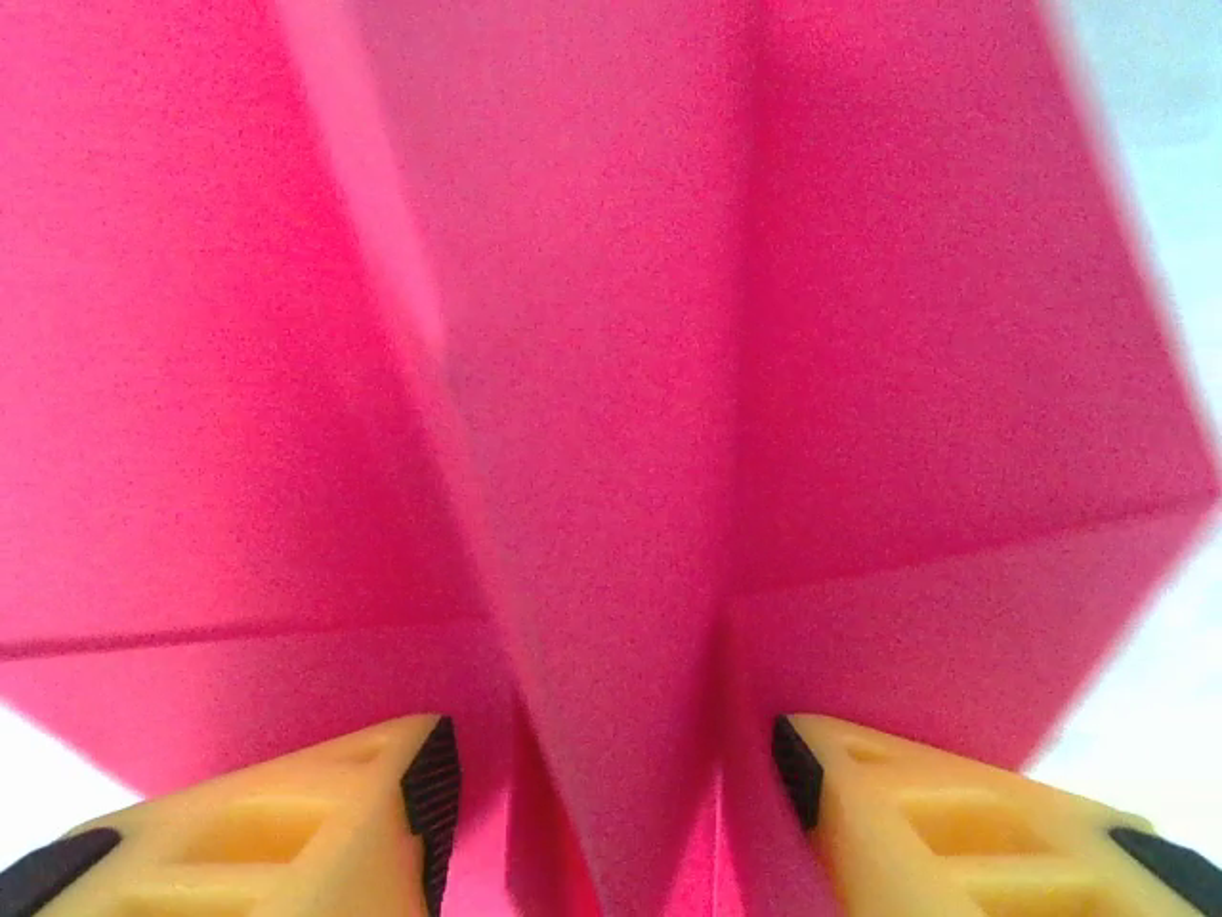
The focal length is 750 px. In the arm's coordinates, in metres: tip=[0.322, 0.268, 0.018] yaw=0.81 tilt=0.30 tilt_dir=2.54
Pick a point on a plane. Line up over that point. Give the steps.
Plane: pixel (611, 480)
Spot straight below the gripper: (616, 750)
Offset right in the image ≈ 0.000 m
Offset up in the image ≈ 0.036 m
Image right, in the arm's axes = (cos(yaw), sin(yaw)) = (cos(0.81), sin(0.81)) = (0.689, 0.724)
Image up, in the arm's axes = (-sin(yaw), cos(yaw)) = (-0.724, 0.689)
Move = offset right × image right + offset up × image up = 0.000 × (0.689, 0.724) + 0.036 × (-0.724, 0.689) = (-0.026, 0.025) m
Target = tip + move = (0.322, 0.268) + (-0.026, 0.025) = (0.296, 0.293) m
Length of the move = √((-0.026)² + 0.025²) = 0.036 m
Lined up to begin with (within 0.02 m)? 0.036 ≥ 0.02, so no
